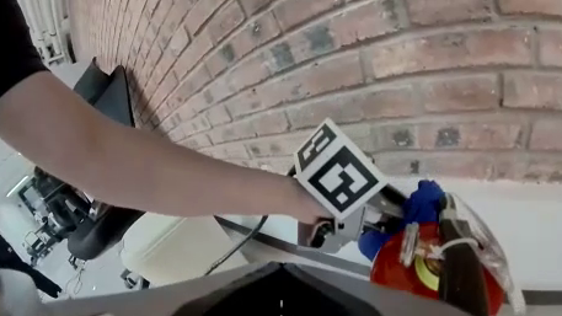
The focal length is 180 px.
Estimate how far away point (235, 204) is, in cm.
20.5
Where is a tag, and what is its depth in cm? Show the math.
Location: (332, 166)
Edges: (312, 195), (359, 148)
Apparent size = √((359 − 312)² + (195 − 148)²) = 66 px
Real size ≈ 6.5 cm
Depth = focal length × real size ÷ apparent size = 180 × 6.5 ÷ 66 = 17.7 cm
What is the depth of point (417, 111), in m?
0.24
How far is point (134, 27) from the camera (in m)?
0.49
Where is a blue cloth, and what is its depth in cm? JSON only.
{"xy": [422, 203], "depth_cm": 20.7}
